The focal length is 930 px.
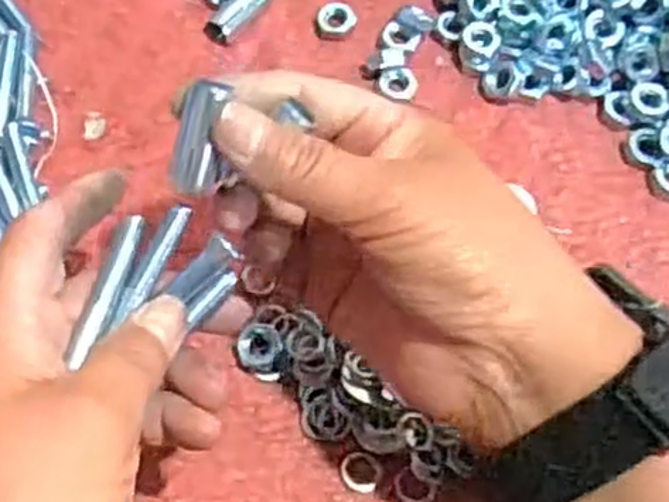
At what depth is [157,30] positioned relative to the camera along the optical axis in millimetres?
414

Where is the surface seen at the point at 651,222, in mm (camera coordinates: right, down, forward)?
(125, -13, 403)

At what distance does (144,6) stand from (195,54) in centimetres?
3.6

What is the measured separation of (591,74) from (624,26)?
0.03 metres

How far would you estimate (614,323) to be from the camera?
0.28 meters

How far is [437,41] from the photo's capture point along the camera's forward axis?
42.4 centimetres

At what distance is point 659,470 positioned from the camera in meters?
0.26

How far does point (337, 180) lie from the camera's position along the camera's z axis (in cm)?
26.8

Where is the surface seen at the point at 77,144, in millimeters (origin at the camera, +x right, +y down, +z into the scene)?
(-110, -45, 383)

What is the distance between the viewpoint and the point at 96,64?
403 mm

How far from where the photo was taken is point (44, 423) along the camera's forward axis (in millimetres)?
226

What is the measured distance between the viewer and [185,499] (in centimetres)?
32.9

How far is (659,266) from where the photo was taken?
394mm

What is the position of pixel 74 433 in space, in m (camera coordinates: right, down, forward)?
(-0.065, 0.045, 0.227)
